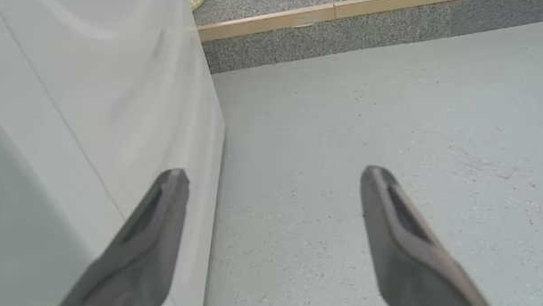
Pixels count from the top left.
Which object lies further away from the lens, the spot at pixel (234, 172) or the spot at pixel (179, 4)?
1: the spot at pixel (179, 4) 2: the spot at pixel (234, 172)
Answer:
2
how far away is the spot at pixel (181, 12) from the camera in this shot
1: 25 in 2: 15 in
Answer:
1
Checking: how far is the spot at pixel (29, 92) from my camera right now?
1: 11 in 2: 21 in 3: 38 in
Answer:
1
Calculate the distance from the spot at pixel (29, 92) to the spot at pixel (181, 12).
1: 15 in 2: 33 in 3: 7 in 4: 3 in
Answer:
1
